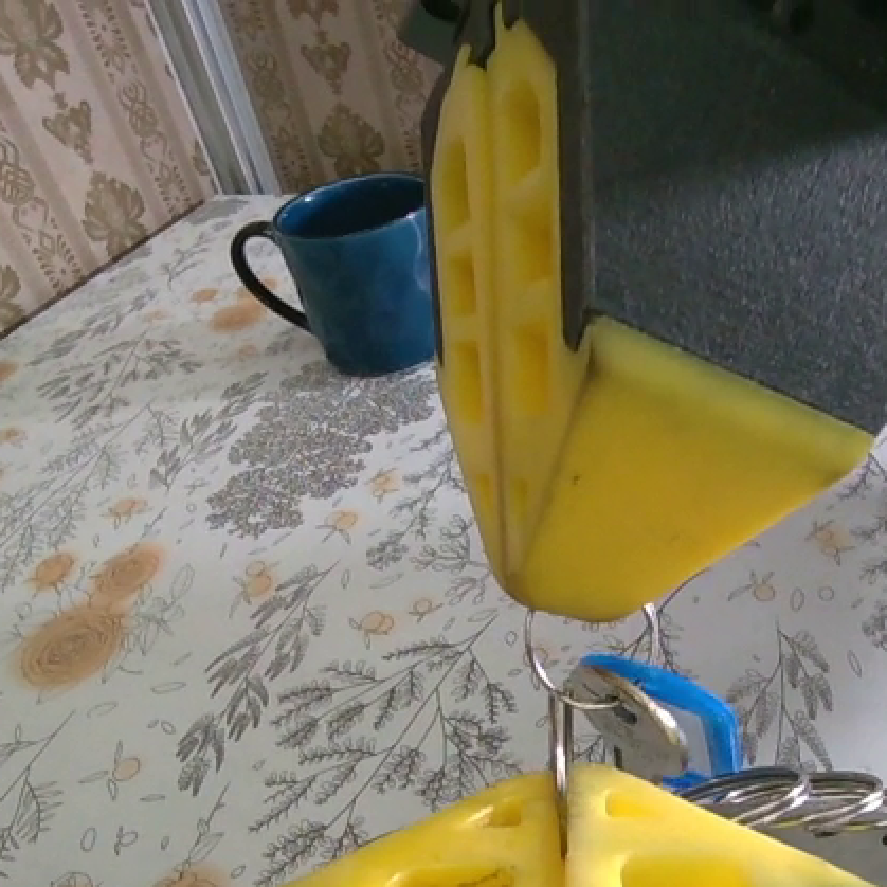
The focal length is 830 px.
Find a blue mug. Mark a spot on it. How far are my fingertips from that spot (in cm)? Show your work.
Where the fingertips would meet: at (567, 811), depth ≈ 9.4 cm
Blue mug: at (377, 244), depth ≈ 41.1 cm
Forward = object depth − fingertip depth = 41.1 − 9.4 = 31.7 cm
Right of the fingertips ≈ -8.8 cm
Down from the fingertips ≈ -16.7 cm
Total distance = √(forward² + right² + down²) = √(31.7² + (-8.8)² + (-16.7)²) = 36.9 cm
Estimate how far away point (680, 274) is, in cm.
7.3
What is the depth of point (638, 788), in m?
0.08
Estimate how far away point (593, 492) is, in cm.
8.3
